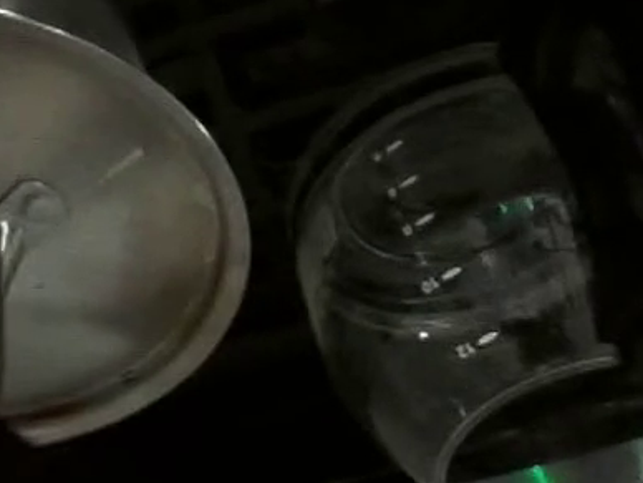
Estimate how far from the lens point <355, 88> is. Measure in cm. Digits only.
48.0
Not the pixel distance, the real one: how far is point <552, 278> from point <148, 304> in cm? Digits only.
13.3
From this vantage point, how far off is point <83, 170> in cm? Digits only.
33.7
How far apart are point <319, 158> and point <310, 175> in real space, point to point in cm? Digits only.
0.8
